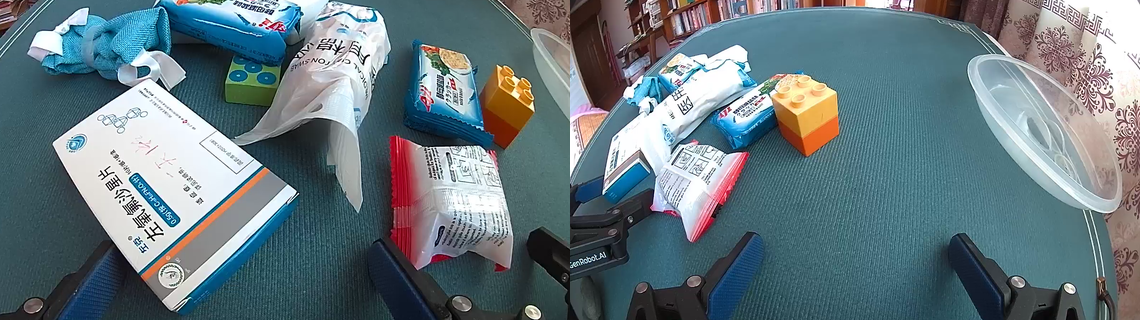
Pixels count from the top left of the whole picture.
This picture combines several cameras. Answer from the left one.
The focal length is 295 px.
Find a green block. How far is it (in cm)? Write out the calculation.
Position in the image: (251, 80)
Edge pixels: (246, 105), (255, 63)
Apparent size = √((255 − 246)² + (105 − 63)²) = 43 px
Actual size ≈ 2.4 cm
Depth = focal length × actual size / apparent size = 295 × 2.4 / 43 = 16.5 cm
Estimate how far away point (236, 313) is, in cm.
9.8
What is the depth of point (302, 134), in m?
0.149
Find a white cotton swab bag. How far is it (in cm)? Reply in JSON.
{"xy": [338, 70], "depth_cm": 11.5}
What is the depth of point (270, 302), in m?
0.101
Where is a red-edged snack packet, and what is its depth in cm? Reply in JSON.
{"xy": [456, 203], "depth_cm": 9.5}
